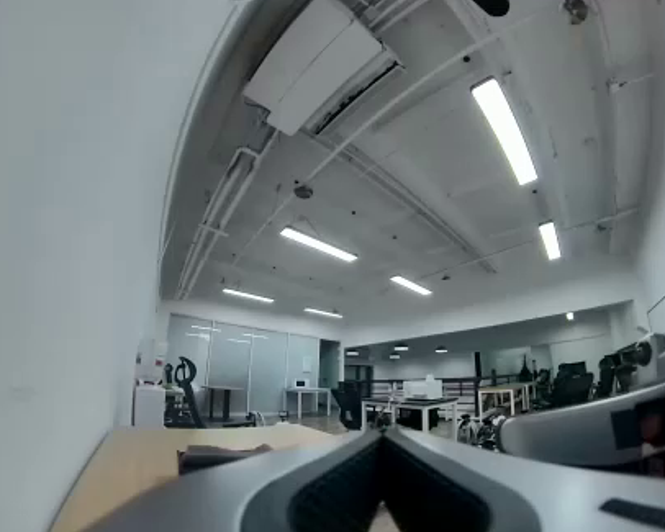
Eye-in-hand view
Taking 3 meters as the threshold, is point 482,239 beyond it from the camera? (Y/N)

Y

Could you figure out which of point 521,354 and point 326,90 is farther away?

point 521,354

Say which is more distant from the camera: point 148,357 or point 233,117.

point 233,117

